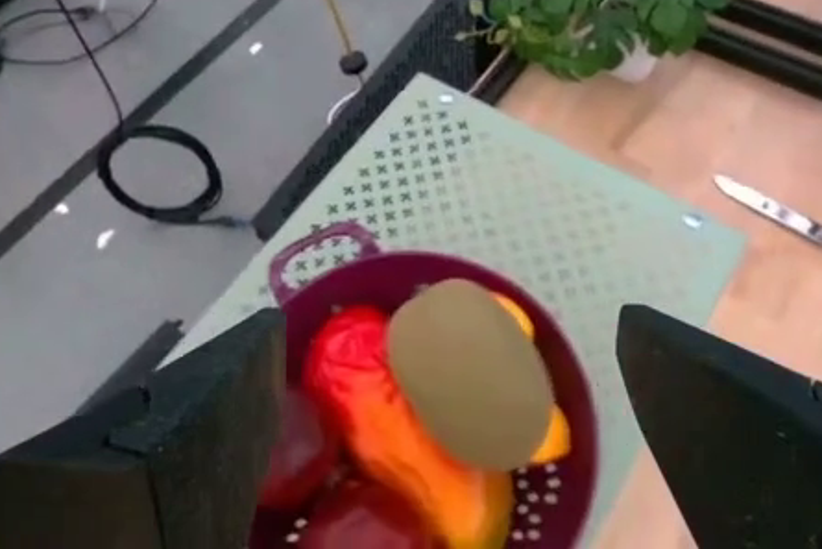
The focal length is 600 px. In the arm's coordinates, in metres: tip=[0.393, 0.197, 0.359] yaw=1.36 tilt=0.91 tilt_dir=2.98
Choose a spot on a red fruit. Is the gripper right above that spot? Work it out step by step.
Red fruit: pixel (305, 455)
Spot straight below the gripper: (446, 468)
Offset right in the picture: about -0.050 m
Offset up in the picture: about 0.001 m
Picture right, in the arm's axes = (cos(yaw), sin(yaw)) = (cos(1.36), sin(1.36)) = (0.209, 0.978)
Picture up, in the arm's axes = (-sin(yaw), cos(yaw)) = (-0.978, 0.209)
Move = offset right * picture right + offset up * picture up = -0.050 * (0.209, 0.978) + 0.001 * (-0.978, 0.209) = (-0.011, -0.049) m
Goal = tip + move = (0.393, 0.197) + (-0.011, -0.049) = (0.382, 0.148) m
Distance to move = sqrt((-0.011)^2 + (-0.049)^2) = 0.050 m
Lined up (within 0.02 m)? 0.050 >= 0.02, so no
